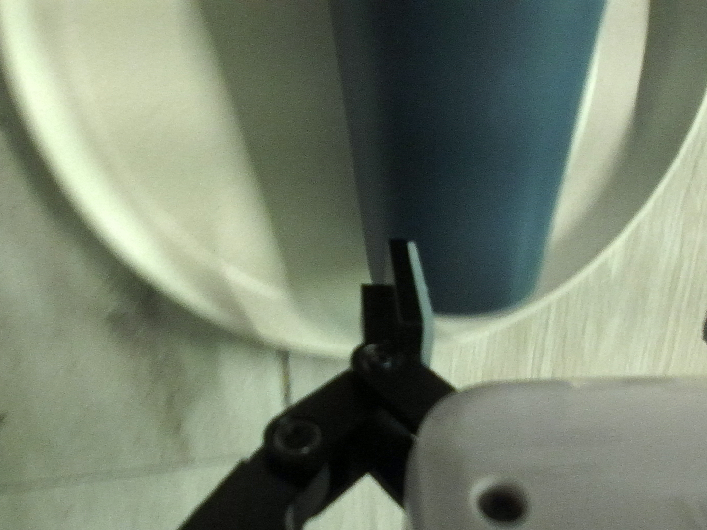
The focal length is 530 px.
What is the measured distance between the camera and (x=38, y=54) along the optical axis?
168 millimetres

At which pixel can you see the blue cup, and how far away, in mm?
(482, 156), 158 mm

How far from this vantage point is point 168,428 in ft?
0.795

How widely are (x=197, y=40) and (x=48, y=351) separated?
13.8cm

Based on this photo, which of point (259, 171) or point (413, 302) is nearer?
point (413, 302)

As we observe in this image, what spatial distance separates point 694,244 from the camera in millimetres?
259

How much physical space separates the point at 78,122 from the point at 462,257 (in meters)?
0.139

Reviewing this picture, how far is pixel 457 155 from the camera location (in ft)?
0.517

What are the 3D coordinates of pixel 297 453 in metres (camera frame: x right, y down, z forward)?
(-0.010, 0.033, 0.093)

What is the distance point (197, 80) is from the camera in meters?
0.187

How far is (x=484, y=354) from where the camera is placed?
0.260 metres

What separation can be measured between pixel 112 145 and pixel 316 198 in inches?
3.04

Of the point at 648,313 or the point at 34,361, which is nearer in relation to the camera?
the point at 34,361

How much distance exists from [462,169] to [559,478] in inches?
4.25

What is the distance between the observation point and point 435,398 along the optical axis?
0.095 metres

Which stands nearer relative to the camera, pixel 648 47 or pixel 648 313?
pixel 648 47

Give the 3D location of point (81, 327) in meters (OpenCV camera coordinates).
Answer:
(-0.112, 0.025, 0.216)

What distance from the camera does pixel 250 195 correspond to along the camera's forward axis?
8.13 inches
